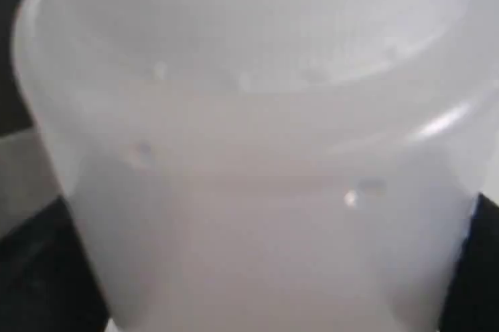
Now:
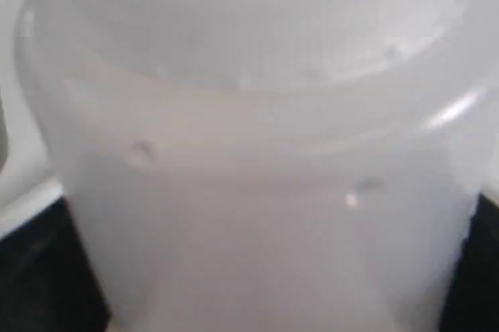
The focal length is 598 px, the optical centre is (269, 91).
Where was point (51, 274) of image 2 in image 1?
on the gripper
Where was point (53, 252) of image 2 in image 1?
on the gripper
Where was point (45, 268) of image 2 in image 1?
on the gripper
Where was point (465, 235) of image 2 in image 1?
on the gripper
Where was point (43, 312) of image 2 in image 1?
on the gripper
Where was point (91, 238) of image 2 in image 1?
on the gripper
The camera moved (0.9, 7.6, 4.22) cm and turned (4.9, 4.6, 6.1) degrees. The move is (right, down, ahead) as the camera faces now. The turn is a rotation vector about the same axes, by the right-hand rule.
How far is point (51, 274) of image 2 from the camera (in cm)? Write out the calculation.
Match in image 1: it moves with the camera, so can't triangulate
Depth by eye ≈ 8.0 cm
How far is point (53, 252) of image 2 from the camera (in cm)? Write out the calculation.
Match in image 1: it moves with the camera, so can't triangulate
Depth by eye ≈ 8.4 cm
